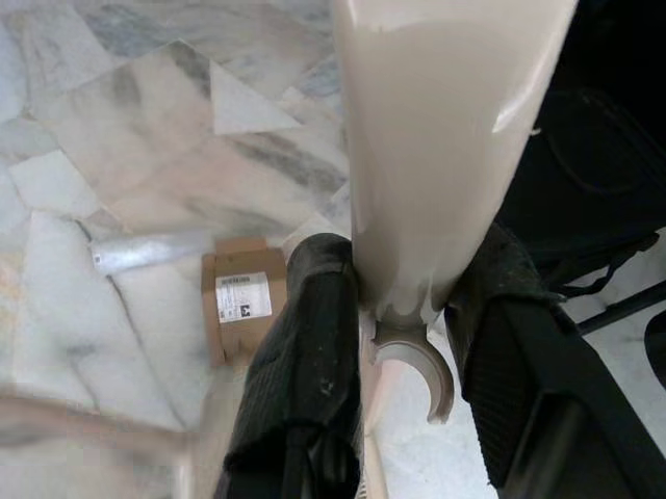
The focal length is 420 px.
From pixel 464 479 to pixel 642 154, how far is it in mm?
741

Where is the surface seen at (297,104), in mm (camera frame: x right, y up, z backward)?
(-96, 361, -1081)

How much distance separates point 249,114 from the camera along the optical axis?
1.033 metres

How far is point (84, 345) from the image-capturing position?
729 millimetres

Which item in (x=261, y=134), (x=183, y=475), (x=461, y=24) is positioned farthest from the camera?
(x=261, y=134)

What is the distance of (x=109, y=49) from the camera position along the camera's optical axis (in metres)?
1.054

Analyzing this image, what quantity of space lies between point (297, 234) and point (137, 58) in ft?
2.062

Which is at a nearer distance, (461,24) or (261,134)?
(461,24)

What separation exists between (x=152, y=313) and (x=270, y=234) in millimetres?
274

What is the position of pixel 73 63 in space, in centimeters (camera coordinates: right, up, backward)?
(-62.8, 43.6, -101.0)

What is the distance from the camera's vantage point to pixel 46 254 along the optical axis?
0.795 m

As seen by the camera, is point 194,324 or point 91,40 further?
point 91,40

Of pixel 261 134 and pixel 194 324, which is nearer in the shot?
pixel 194 324

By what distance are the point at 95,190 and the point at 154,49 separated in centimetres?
44.9

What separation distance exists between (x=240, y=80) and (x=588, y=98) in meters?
0.825

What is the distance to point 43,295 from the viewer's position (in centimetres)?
75.9

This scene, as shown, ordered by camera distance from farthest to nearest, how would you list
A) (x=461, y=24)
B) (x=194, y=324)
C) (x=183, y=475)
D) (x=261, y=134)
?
(x=261, y=134) → (x=194, y=324) → (x=183, y=475) → (x=461, y=24)

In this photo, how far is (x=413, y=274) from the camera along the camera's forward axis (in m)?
0.073

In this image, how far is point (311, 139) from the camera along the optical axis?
40.66 inches

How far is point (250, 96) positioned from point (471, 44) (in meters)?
1.075

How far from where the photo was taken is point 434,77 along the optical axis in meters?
0.078

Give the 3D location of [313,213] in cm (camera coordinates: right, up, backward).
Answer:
(-4.6, 7.0, -93.3)

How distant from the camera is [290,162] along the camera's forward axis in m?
0.988
